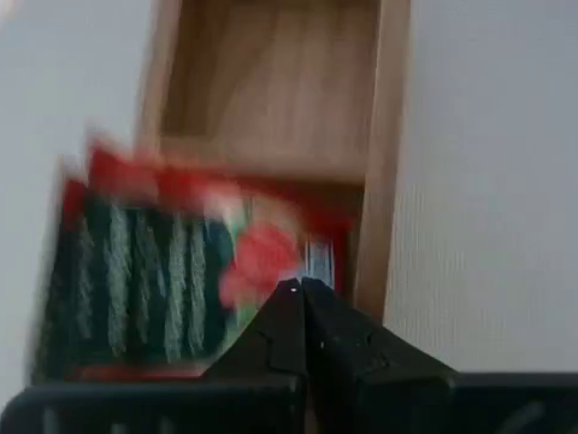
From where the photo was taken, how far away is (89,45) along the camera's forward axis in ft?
0.566

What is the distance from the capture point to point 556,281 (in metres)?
0.138

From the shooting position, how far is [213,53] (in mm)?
150

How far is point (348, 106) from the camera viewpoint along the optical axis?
0.141 metres

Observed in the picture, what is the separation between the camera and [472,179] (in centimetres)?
14.5

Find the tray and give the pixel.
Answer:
[383,169]

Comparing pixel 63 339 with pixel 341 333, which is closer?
pixel 341 333

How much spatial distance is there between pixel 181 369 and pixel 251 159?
0.201 ft

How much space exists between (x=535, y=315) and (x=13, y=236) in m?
0.212

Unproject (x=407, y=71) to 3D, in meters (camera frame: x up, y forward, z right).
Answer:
(0.055, 0.152, 0.045)

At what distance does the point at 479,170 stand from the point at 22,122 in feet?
0.646

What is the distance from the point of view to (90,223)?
104 mm

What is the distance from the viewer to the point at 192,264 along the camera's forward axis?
105mm

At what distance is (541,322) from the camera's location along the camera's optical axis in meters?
0.137

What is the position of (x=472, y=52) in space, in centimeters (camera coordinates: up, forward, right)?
(6.1, 14.9, 6.7)

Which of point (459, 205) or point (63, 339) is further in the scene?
point (459, 205)

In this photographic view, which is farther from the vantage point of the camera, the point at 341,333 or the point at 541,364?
the point at 541,364

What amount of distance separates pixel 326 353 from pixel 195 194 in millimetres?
59

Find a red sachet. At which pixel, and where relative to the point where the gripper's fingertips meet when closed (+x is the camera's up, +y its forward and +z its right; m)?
(192, 277), offset (0.004, -0.006, -0.028)
